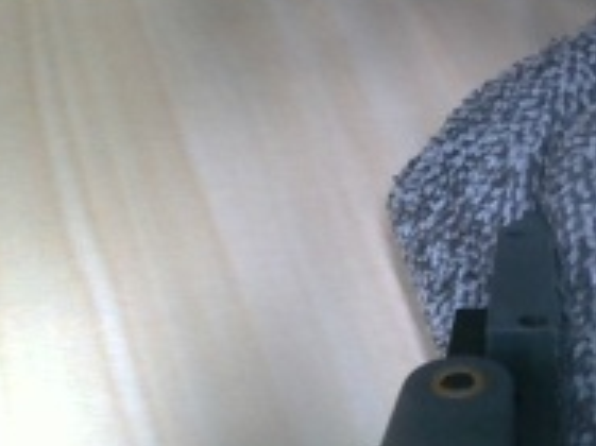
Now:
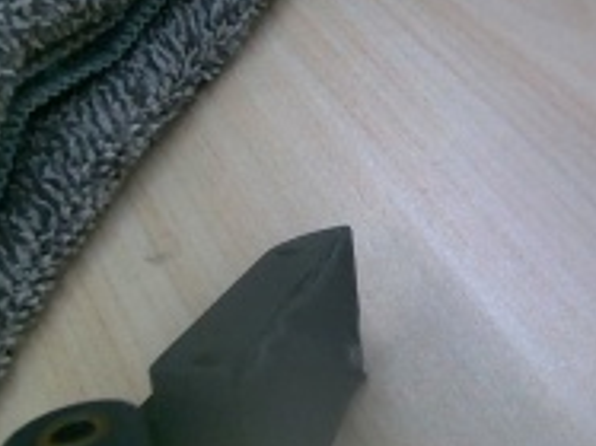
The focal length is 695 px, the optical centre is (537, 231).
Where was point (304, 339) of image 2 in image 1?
on the gripper
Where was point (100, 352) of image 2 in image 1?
out of view
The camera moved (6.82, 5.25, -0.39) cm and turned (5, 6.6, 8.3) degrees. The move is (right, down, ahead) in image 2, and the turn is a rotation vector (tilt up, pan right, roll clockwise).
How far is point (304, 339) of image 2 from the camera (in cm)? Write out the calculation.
In image 1: it moves with the camera, so can't triangulate
Depth ~ 7.4 cm
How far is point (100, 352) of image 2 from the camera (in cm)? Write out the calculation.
In image 1: out of view, so can't triangulate
Depth ~ 10.7 cm
